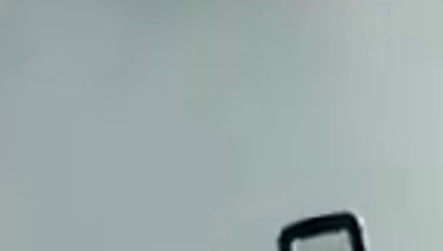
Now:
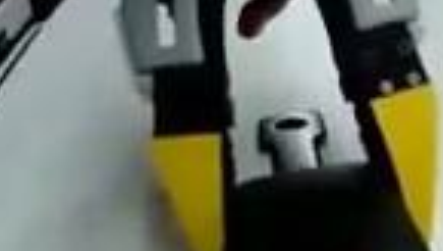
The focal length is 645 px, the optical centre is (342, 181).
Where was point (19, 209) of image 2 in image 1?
out of view
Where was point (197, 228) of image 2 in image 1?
out of view
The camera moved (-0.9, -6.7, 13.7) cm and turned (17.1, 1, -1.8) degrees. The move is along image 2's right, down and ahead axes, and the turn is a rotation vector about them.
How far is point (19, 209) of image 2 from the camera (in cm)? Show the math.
Same point in image 1: out of view, so can't triangulate
Depth by eye ≈ 24.7 cm
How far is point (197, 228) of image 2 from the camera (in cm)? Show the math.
Same point in image 1: out of view, so can't triangulate
Depth by eye ≈ 18.2 cm
